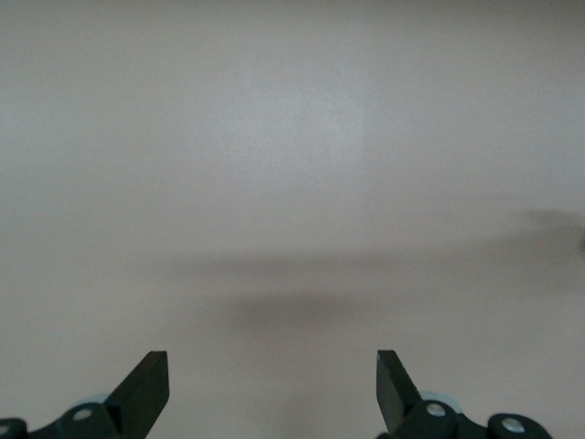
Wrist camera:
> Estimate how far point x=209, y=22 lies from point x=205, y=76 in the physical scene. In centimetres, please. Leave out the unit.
7.9
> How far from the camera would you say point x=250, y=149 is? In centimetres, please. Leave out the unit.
54.9
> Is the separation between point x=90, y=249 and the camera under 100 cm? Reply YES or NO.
YES
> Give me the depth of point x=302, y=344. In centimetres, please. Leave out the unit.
58.6
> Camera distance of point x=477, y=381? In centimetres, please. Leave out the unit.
59.4
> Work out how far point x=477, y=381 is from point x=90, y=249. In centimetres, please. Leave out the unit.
67.7
